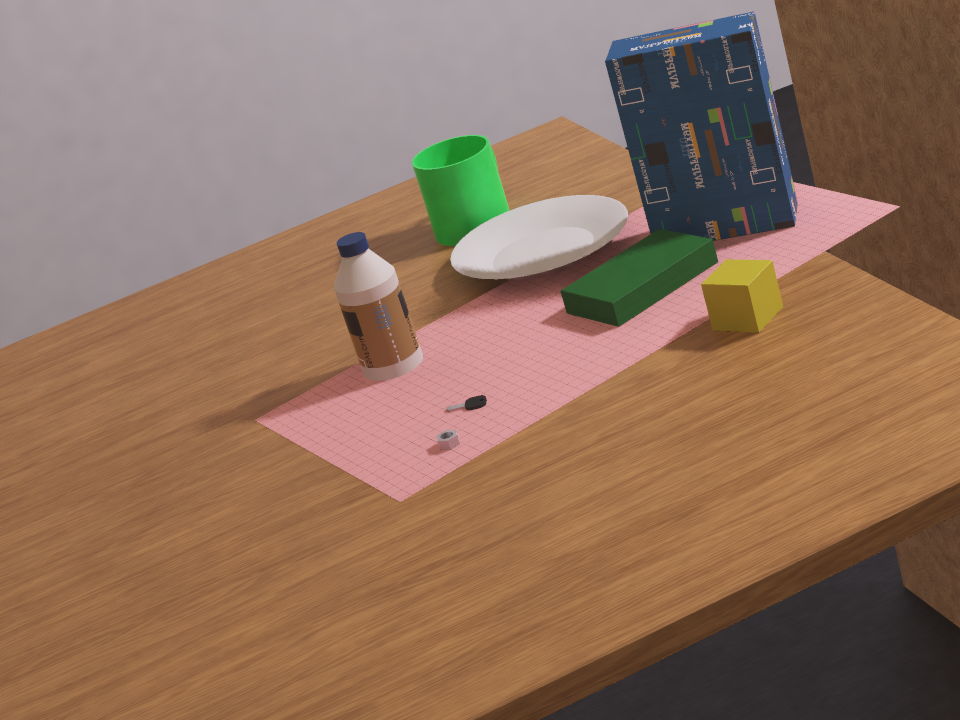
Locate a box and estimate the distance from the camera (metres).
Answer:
(639, 277), 1.953 metres

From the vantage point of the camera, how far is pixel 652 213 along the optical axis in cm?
204.6

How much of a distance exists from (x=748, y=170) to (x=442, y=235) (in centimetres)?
40.2

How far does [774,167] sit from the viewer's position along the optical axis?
1996 mm

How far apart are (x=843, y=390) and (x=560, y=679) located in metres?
0.418

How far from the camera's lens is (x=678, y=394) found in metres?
1.774

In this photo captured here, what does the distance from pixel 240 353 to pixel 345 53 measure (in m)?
2.677

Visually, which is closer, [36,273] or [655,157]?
[655,157]

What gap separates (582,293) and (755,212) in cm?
21.3

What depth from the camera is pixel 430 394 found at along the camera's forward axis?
6.281ft

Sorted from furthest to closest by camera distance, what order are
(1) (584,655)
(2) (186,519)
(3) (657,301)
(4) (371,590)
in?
(3) (657,301) > (2) (186,519) > (4) (371,590) > (1) (584,655)

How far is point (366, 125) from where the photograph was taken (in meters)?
4.790

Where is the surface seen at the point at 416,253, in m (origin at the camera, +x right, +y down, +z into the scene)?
(-0.073, -0.123, 2.251)

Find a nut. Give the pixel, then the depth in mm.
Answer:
[448,440], 1796 mm

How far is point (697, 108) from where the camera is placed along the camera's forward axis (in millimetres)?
1981

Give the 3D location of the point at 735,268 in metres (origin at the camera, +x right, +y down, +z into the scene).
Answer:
(0.243, -0.087, 1.854)

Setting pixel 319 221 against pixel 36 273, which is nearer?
pixel 319 221

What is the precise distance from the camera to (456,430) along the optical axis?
1832 mm

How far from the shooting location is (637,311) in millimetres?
1941
